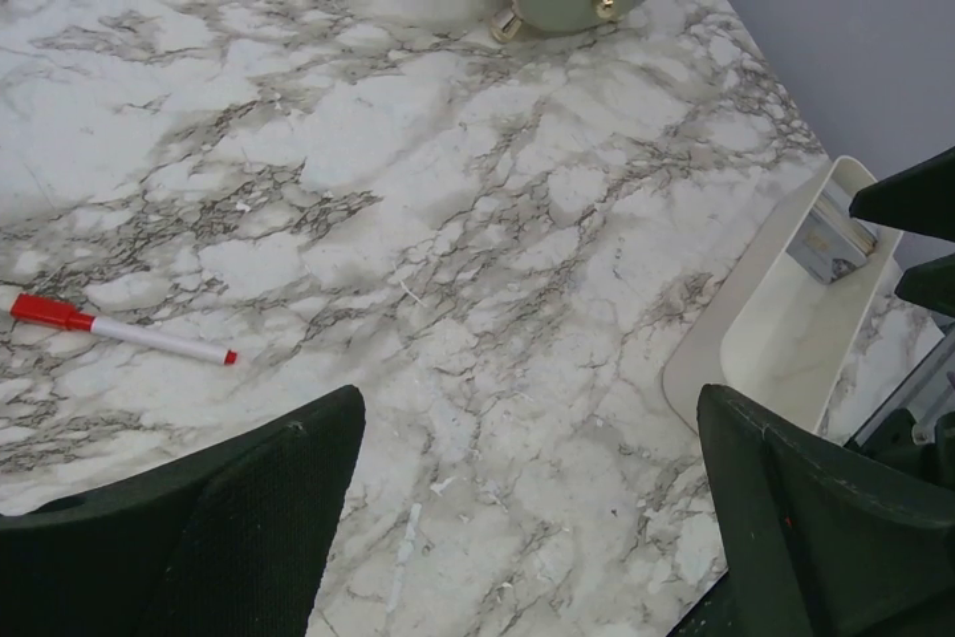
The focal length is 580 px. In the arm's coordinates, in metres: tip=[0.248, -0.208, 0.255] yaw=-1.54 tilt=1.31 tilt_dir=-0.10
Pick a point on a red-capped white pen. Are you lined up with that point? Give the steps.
Red-capped white pen: at (39, 311)
Spot straight below the gripper: (370, 497)
Offset right in the picture: about -0.181 m
Offset up in the picture: about 0.084 m
Picture right, in the arm's axes = (cos(yaw), sin(yaw)) = (cos(-1.54), sin(-1.54)) = (0.031, -1.000)
Picture up, in the arm's axes = (-sin(yaw), cos(yaw)) = (1.000, 0.031)
Move = offset right * picture right + offset up * picture up = -0.181 * (0.031, -1.000) + 0.084 * (1.000, 0.031) = (0.078, 0.184) m
Target = tip + move = (0.248, -0.208) + (0.078, 0.184) = (0.326, -0.024) m
Distance to move = sqrt(0.078^2 + 0.184^2) = 0.200 m
Lined up (within 0.02 m)? 0.200 >= 0.02, so no
